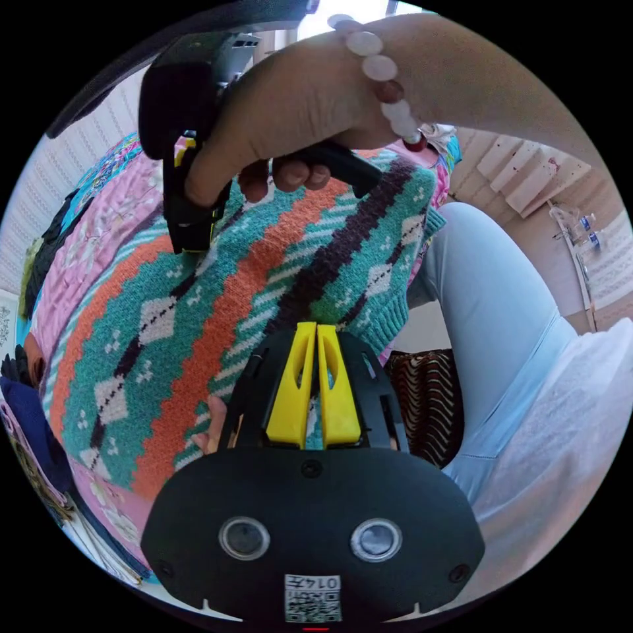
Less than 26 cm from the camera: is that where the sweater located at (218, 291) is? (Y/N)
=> Y
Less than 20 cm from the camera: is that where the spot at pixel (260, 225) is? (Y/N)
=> Y
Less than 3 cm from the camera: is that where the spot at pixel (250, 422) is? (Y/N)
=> N
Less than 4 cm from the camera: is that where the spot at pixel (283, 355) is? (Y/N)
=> N
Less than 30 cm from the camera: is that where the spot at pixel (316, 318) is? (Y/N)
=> Y
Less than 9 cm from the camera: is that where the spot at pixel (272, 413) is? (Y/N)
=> Y
